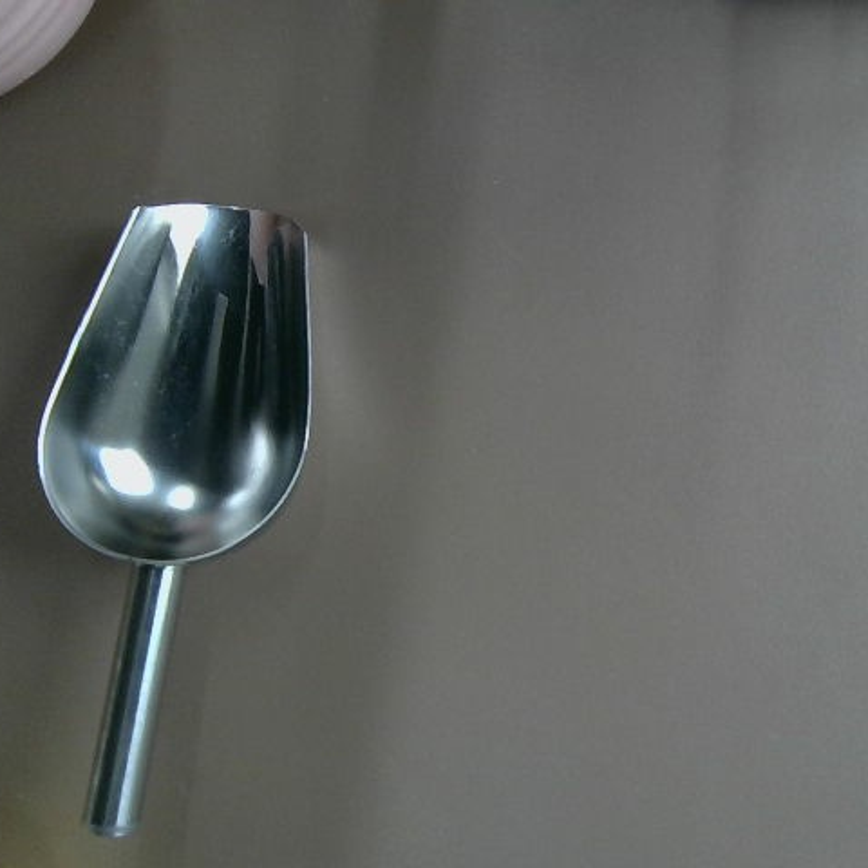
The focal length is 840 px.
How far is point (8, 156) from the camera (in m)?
0.350
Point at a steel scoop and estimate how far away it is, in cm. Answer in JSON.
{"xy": [178, 380], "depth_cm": 32.9}
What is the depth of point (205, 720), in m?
0.347
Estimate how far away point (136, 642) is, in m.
0.298
